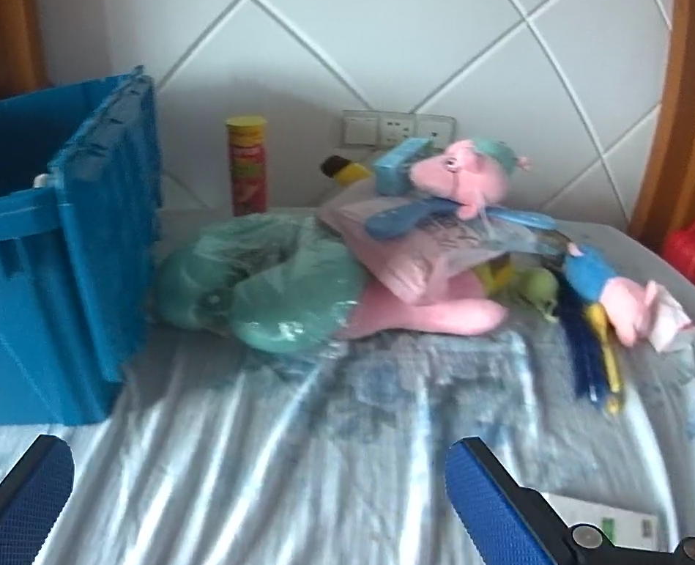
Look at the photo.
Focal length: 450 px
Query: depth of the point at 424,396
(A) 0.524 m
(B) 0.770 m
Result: A
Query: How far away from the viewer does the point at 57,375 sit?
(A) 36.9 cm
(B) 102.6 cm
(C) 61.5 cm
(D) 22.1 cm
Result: A
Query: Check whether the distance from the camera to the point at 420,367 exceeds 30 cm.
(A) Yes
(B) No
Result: A
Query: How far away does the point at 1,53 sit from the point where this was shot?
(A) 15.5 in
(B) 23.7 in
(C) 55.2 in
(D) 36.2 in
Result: B
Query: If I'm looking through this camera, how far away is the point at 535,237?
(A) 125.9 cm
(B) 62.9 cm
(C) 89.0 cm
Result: B
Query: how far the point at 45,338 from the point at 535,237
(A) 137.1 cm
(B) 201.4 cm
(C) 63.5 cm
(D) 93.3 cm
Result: C
